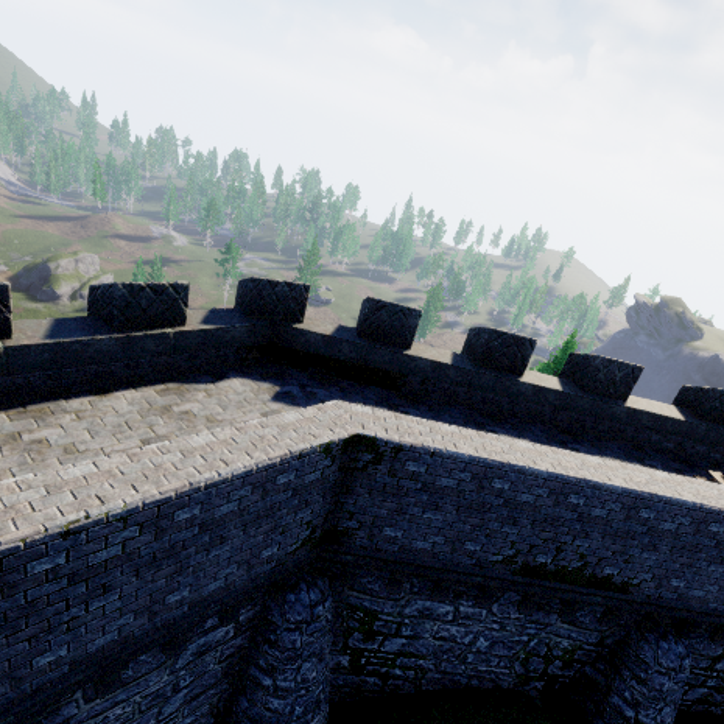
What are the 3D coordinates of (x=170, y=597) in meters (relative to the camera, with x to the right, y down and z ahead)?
(-2.60, 3.24, 6.85)

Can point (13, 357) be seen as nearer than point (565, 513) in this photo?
Yes

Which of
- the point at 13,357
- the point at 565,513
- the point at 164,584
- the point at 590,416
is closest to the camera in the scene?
the point at 164,584

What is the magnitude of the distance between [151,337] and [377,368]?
500 centimetres

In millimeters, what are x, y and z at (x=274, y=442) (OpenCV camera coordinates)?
(-1264, 1216, 7395)

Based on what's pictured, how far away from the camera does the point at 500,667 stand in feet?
37.3

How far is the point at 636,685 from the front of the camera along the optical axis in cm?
1053

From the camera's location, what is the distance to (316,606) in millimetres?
9625

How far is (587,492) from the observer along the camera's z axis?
8.67 meters

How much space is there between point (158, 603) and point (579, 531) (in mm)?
7251

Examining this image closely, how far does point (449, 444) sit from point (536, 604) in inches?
196

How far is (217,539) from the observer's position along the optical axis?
6980 millimetres

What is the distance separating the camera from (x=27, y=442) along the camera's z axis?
25.4ft

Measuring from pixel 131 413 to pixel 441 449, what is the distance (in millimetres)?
5440

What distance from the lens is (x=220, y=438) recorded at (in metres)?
7.19

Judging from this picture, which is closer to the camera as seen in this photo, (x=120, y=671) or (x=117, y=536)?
(x=117, y=536)

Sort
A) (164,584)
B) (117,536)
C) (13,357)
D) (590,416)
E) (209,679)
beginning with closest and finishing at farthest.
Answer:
(117,536), (164,584), (13,357), (209,679), (590,416)

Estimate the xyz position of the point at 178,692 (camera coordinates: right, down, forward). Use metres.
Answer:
(-3.29, 5.98, 8.92)

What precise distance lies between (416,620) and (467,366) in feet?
19.6

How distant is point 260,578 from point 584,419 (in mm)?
8979

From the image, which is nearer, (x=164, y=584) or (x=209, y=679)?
(x=164, y=584)

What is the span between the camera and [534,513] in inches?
349

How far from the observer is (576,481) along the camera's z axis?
8.58m
